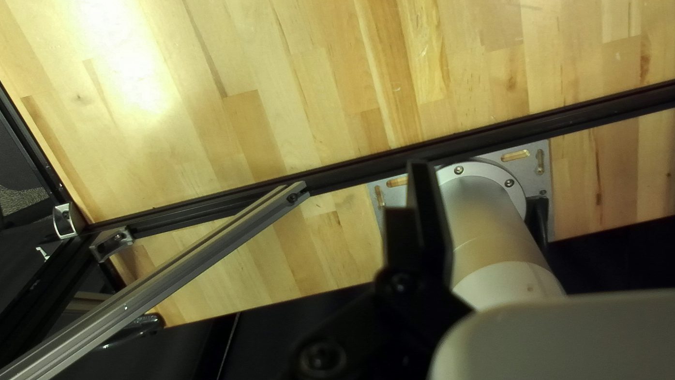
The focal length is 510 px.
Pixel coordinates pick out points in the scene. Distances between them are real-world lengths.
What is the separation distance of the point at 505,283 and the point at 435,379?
12.10 inches

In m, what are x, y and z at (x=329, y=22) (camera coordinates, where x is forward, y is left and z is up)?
(0.450, 0.006, 0.146)

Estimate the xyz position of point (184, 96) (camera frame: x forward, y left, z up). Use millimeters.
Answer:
(484, 140, 87)

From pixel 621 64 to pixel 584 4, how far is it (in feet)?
0.232

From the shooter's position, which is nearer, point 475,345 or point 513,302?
point 475,345

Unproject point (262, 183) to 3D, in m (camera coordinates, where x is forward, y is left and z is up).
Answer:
(0.526, 0.075, 0.006)

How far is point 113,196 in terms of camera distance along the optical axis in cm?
53.6

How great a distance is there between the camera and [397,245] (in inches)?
4.74

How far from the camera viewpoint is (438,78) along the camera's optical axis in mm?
472

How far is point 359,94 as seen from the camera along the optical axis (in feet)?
1.577

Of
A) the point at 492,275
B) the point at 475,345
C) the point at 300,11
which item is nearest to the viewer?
the point at 475,345

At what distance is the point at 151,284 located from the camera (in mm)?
399

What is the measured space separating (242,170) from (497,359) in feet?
1.537

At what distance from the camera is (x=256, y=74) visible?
0.473 m

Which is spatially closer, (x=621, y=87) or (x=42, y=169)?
(x=621, y=87)

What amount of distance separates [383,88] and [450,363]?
1.393 feet

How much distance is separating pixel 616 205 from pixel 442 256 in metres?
0.508

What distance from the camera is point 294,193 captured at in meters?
0.498

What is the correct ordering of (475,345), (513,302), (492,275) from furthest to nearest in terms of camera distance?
(492,275) → (513,302) → (475,345)

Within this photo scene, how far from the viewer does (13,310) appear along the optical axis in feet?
1.382

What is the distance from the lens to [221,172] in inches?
20.51

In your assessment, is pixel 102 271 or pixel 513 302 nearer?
pixel 513 302

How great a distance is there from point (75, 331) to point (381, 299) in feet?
1.132
